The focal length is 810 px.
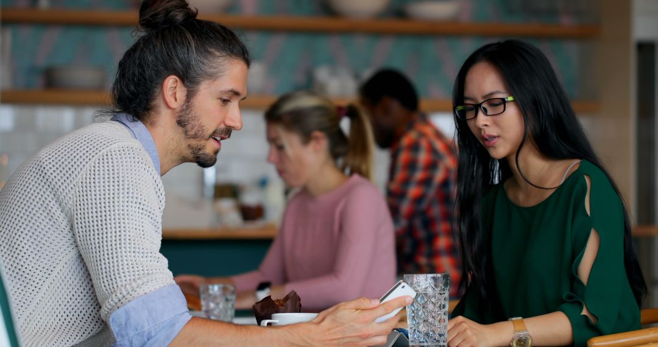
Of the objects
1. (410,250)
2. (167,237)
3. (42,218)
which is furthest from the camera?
(167,237)

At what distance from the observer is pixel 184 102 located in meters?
1.69

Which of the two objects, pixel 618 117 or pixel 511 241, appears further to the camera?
pixel 618 117

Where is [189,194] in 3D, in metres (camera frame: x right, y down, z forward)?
(-0.94, 0.14, 5.42)

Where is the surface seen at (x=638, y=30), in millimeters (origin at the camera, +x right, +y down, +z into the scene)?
(2025, -934, 5270)

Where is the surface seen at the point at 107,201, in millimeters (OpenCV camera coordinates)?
(-386, 49, 1404)

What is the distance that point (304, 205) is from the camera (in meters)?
2.90

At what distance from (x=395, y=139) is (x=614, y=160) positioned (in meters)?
1.99

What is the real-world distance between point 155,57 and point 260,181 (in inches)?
146

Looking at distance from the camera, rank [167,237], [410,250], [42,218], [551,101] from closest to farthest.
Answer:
[42,218] < [551,101] < [410,250] < [167,237]

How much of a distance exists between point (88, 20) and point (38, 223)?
3.92 m

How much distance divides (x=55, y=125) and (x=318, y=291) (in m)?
3.41

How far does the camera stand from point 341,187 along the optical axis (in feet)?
9.11

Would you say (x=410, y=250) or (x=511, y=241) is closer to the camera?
(x=511, y=241)

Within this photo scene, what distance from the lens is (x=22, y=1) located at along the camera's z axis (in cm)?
529

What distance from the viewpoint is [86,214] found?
141 cm

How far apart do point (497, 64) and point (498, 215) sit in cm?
42

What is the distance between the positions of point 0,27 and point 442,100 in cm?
290

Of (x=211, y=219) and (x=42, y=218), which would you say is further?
(x=211, y=219)

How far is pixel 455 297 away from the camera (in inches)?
146

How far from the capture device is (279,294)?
246cm

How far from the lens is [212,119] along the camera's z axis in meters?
1.72

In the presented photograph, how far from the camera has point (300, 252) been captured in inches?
111
